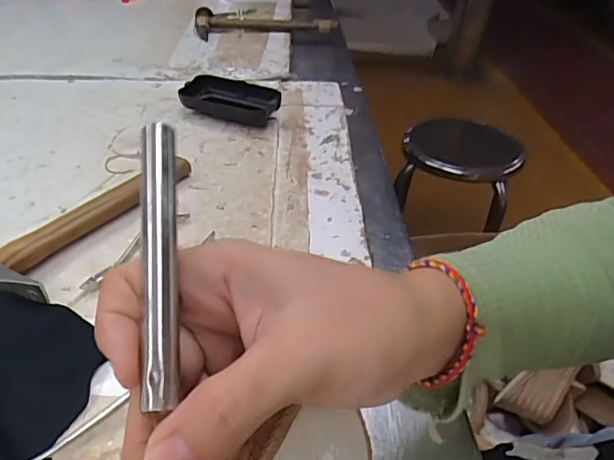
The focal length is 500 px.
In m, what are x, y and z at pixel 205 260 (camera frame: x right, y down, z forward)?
(-0.035, 0.010, 0.166)

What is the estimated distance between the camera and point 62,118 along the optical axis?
52.7cm

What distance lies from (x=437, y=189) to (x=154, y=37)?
3.779 ft

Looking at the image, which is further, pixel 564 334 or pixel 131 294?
pixel 564 334

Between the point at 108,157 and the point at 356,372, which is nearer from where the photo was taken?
the point at 356,372

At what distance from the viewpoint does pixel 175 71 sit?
0.654 meters

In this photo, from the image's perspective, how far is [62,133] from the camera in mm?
500

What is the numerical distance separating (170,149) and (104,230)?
0.744 ft

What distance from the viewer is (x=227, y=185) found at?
44.2 centimetres

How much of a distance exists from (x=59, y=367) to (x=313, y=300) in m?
0.195

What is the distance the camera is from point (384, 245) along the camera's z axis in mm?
412

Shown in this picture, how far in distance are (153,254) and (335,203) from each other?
27.9 centimetres

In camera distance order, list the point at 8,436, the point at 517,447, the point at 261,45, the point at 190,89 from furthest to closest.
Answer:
1. the point at 261,45
2. the point at 190,89
3. the point at 517,447
4. the point at 8,436

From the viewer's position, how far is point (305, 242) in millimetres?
385

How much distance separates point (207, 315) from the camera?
0.551ft

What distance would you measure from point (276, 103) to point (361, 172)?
4.61 inches

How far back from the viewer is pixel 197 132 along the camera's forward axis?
52.1cm

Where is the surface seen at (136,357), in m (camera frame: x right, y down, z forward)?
(-0.053, 0.040, 0.150)

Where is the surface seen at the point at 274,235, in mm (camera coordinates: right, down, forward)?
(-26, 4, 388)

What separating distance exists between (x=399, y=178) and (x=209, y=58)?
712 mm

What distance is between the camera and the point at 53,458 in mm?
233

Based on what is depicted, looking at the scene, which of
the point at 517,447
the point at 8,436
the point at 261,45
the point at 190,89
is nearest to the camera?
the point at 8,436

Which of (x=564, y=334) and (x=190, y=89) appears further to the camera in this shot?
(x=190, y=89)
